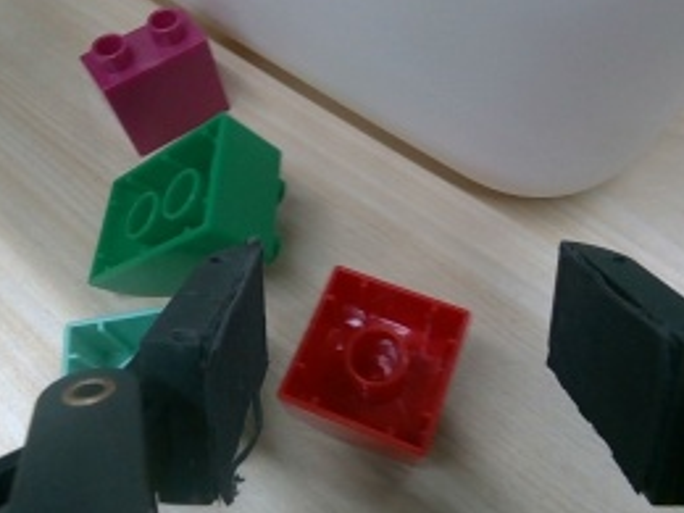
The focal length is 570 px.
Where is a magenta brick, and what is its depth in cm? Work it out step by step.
Position in the image: (153, 67)
Opposite edges: (111, 102), (210, 48)
Size in the image = √((210 − 111)² + (102 − 48)²) = 113 px
Actual size ≈ 3.1 cm
Depth = focal length × actual size ÷ size in the image = 570 × 3.1 ÷ 113 = 15.6 cm
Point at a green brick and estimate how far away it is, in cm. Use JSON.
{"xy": [195, 198], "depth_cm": 13.1}
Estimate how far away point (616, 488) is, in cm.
12.6
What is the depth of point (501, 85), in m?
0.120
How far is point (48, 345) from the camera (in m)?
0.145
